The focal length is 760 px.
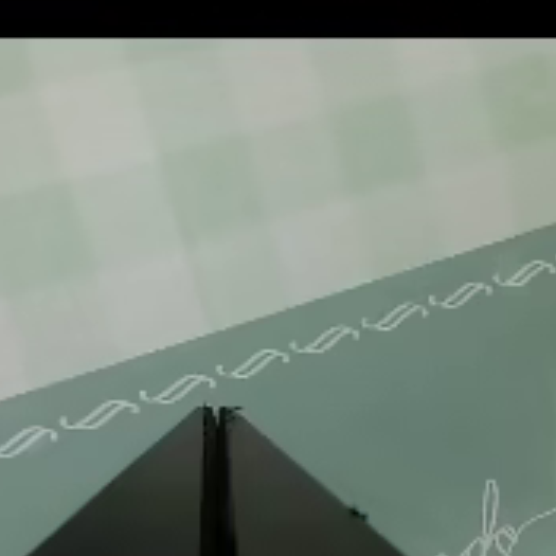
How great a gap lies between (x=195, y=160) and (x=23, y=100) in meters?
0.07

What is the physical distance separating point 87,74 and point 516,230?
0.21 meters

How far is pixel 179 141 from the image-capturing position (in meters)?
0.33

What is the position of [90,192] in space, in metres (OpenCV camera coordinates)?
(-0.077, -0.036, 0.313)

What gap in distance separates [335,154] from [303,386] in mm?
104

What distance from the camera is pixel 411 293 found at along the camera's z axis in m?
0.35

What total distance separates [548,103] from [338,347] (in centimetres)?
15.7

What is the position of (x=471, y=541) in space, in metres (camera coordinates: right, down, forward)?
(0.091, 0.123, 0.358)

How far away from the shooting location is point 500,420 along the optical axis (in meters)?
0.36

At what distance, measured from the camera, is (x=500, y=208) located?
14.52 inches

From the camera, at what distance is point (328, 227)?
34.3 centimetres

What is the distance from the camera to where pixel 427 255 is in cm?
35.7

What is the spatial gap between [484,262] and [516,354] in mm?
47

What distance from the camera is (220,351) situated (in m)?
0.33

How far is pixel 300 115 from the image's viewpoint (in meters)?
0.34

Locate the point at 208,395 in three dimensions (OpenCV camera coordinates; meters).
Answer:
(-0.030, 0.050, 0.324)

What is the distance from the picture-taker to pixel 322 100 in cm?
34.4

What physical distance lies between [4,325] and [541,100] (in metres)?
0.27
